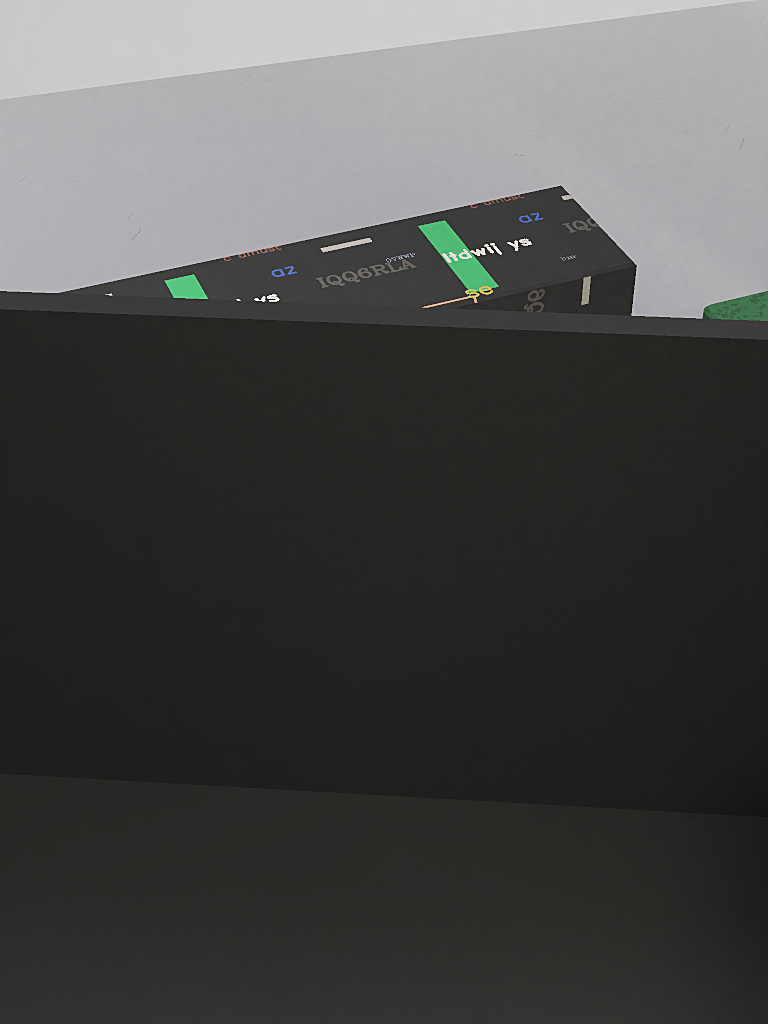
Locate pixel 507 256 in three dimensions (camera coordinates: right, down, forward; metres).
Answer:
(0.032, -0.067, 0.446)

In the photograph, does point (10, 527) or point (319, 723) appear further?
point (319, 723)

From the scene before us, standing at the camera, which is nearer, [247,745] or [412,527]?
[412,527]

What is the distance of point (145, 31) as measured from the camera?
2189 millimetres

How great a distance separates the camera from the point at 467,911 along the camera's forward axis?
328 mm

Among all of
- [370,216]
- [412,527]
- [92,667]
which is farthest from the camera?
[370,216]

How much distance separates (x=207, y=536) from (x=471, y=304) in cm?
14.7

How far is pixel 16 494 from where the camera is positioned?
303 millimetres

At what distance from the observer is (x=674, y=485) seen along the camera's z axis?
0.290 m

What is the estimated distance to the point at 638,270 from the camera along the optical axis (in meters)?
0.505

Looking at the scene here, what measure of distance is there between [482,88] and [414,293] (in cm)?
18.7

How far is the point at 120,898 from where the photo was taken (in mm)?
331

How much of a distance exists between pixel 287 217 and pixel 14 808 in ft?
0.790

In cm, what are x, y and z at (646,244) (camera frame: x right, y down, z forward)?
(8.0, -8.1, 51.5)

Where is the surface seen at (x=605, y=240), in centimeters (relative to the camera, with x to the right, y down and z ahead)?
(5.9, -7.2, 45.1)

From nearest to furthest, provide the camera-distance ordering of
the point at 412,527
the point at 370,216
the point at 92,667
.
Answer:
1. the point at 412,527
2. the point at 92,667
3. the point at 370,216

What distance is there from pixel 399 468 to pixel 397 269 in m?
0.159

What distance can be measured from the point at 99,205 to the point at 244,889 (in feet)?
0.892

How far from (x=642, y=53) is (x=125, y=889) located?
15.60 inches

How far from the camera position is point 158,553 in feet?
1.017

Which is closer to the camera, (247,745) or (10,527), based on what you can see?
(10,527)

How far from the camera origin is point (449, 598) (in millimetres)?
312

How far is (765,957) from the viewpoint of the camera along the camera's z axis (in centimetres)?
32.0
